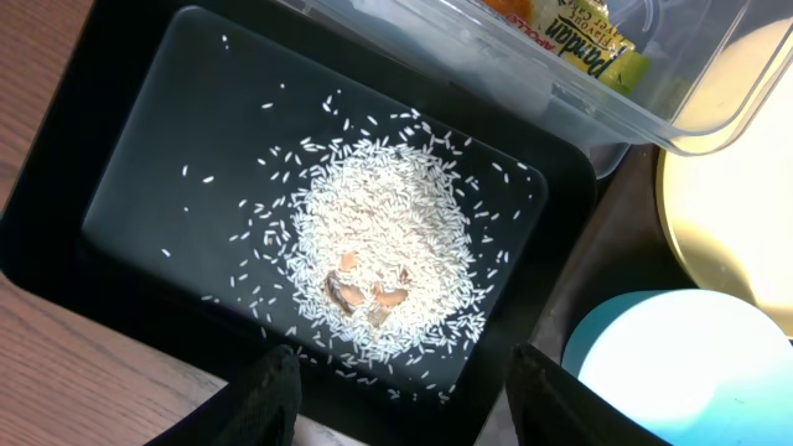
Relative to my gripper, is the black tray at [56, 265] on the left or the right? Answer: left
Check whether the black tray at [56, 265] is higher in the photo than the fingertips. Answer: yes
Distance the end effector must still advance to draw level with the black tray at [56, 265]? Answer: 122 mm
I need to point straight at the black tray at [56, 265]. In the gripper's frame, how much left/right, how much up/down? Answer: left: 195 mm, then down: 49 mm
